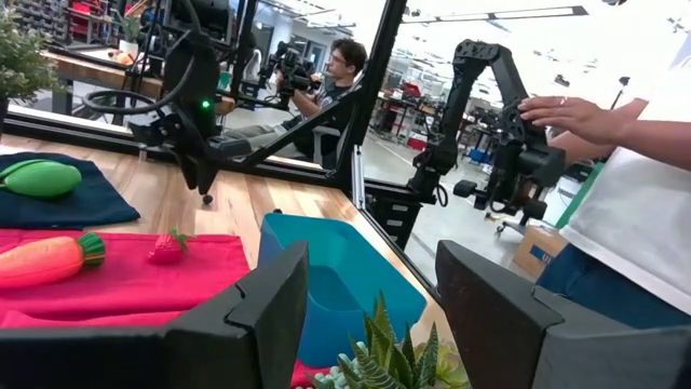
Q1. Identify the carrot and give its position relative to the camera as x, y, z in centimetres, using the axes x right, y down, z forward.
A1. -26.3, 5.4, 30.3

